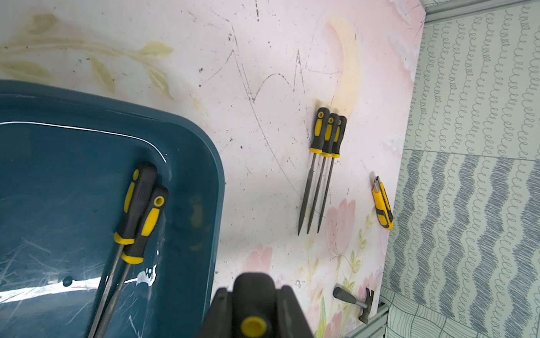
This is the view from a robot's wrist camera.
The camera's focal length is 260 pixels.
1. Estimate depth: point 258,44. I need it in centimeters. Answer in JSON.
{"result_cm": 29}
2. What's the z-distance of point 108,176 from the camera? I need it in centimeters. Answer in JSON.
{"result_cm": 19}
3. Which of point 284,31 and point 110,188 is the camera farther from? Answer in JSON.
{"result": "point 284,31"}
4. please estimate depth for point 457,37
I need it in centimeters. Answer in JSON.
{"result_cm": 68}
